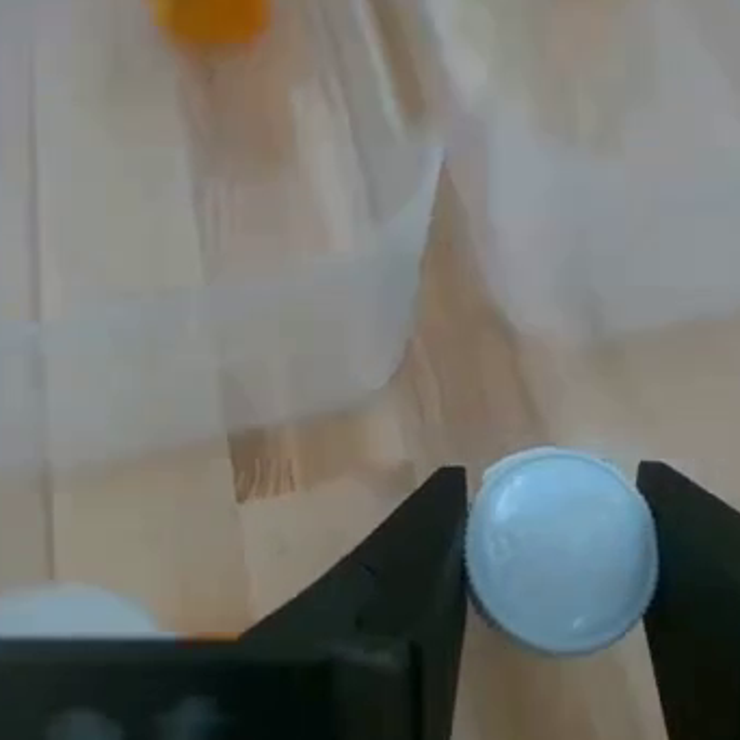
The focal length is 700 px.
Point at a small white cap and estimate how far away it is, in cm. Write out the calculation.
Position in the image: (561, 526)
Endpoints: (561, 451), (561, 654)
Span in the image = 654 - 451 = 203 px
Real span ≈ 2.5 cm
Distance = focal length · real span / span in the image = 700 · 2.5 / 203 = 8.6 cm
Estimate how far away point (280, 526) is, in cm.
17.0
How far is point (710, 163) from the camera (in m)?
0.219
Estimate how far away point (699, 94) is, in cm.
23.0
